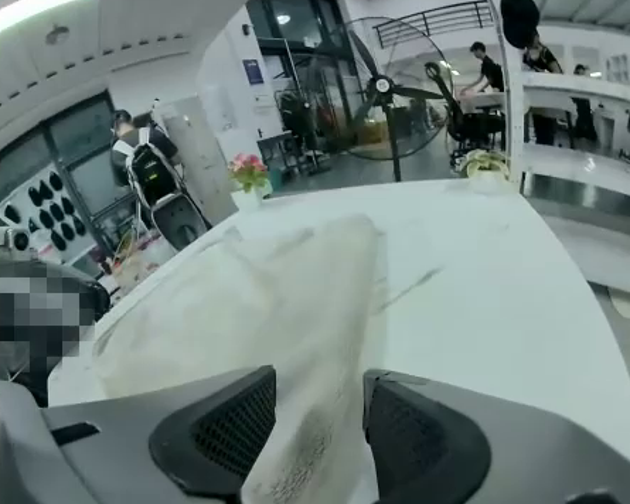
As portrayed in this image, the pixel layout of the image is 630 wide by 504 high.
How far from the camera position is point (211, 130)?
239.7cm

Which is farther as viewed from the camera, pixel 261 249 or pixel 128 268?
pixel 128 268

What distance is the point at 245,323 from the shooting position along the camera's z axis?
0.661ft

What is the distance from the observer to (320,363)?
0.145m

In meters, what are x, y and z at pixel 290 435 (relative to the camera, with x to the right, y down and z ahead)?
(-0.016, 0.113, 0.105)

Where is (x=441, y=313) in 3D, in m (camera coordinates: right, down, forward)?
(0.102, 0.049, 0.153)

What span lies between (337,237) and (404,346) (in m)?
0.178

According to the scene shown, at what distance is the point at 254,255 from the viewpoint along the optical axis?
12.12 inches

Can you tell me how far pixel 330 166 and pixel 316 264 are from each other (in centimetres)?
374.8

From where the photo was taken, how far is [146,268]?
2.196 meters

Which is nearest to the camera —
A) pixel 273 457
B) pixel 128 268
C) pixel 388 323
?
pixel 273 457

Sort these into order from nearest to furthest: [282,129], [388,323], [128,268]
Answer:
[388,323] < [128,268] < [282,129]

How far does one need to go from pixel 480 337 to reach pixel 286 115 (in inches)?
168.47

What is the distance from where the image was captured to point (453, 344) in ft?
0.417

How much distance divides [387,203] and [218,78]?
12.084ft

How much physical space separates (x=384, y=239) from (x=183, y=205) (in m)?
1.743

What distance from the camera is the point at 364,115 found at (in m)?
1.053

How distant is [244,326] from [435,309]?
6.97 inches

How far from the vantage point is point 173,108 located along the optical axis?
1995 millimetres

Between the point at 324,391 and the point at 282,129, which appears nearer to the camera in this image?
the point at 324,391

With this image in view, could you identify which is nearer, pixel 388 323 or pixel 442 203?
pixel 388 323

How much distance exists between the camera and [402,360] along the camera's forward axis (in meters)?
0.130

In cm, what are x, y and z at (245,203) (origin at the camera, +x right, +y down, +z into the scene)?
(-18.9, -13.4, 56.7)
